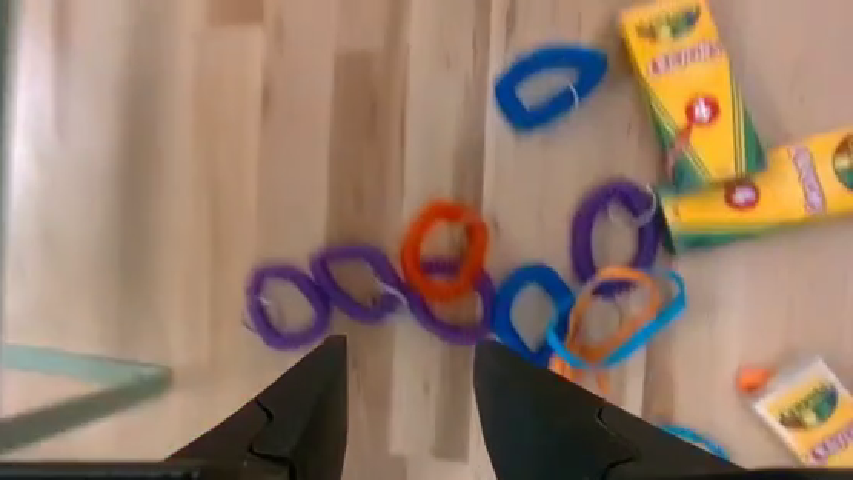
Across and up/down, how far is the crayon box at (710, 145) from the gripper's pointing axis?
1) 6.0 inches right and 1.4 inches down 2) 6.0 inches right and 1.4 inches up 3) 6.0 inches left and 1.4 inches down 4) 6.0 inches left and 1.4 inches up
2)
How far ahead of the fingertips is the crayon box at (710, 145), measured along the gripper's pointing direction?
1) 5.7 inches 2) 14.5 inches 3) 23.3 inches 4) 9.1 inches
1)
